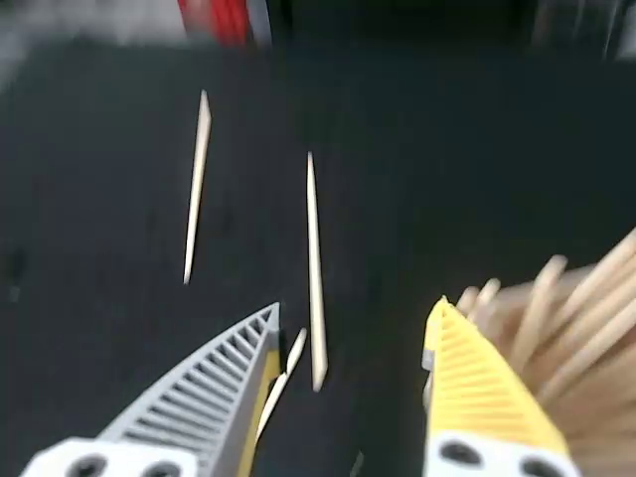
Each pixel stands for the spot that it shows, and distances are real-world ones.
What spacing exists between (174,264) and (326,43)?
253mm

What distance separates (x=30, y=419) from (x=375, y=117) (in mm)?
361

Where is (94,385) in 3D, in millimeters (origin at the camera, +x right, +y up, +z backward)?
(-157, -112, -335)

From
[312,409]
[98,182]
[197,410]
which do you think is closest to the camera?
[197,410]

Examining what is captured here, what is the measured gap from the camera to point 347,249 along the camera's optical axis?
1.150ft

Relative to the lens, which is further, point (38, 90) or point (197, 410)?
point (38, 90)

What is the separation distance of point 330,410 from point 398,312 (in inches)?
3.29

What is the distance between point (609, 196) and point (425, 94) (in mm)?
166

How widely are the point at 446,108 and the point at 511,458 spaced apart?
362mm

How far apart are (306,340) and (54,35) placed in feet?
1.399

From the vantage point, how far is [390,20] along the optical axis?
437mm

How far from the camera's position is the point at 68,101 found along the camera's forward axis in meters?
0.446

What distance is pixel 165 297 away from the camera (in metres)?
0.354

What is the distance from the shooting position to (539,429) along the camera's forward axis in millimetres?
80

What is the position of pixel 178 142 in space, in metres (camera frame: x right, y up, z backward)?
(-0.117, 0.082, -0.411)

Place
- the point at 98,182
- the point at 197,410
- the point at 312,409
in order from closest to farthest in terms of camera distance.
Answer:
the point at 197,410, the point at 312,409, the point at 98,182

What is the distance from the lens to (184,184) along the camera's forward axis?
39.3 cm

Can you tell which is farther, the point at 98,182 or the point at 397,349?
the point at 98,182

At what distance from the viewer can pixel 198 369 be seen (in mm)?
97

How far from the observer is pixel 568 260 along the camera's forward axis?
327 millimetres

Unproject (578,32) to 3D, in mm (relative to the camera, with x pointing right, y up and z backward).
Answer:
(247, 182, -410)

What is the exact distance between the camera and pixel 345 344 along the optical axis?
323 millimetres
